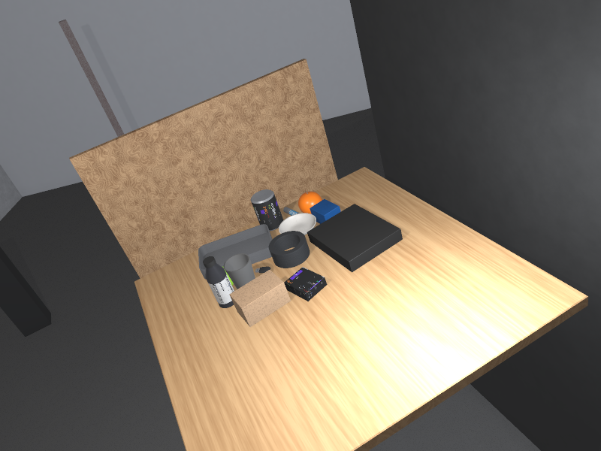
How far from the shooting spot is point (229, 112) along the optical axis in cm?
169.2

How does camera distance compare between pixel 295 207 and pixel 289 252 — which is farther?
pixel 295 207

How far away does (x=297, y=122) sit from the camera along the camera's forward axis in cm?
182.1

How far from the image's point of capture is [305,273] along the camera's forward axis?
1.253 m

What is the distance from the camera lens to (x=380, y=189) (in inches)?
60.49

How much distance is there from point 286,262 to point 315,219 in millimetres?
193

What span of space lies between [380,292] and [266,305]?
0.276 metres

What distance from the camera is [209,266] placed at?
1.204 meters

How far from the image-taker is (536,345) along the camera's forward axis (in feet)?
4.533

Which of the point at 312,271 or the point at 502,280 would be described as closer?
the point at 502,280

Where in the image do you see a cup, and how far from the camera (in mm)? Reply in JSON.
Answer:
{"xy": [242, 273], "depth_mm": 1232}

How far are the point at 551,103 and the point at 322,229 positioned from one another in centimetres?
64.8

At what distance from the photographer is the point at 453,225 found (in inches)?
50.85

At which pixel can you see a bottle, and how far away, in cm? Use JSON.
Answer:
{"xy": [218, 282], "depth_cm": 122.1}

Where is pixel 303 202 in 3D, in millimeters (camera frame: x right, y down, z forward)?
(10, -69, 1482)

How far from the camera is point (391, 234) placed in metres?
1.273

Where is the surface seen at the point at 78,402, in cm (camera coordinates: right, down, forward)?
(-109.1, 87.0, 241.1)

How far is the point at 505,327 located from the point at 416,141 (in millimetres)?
656

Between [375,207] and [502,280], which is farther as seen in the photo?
[375,207]

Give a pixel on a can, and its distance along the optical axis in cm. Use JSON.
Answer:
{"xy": [267, 209], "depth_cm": 146.2}
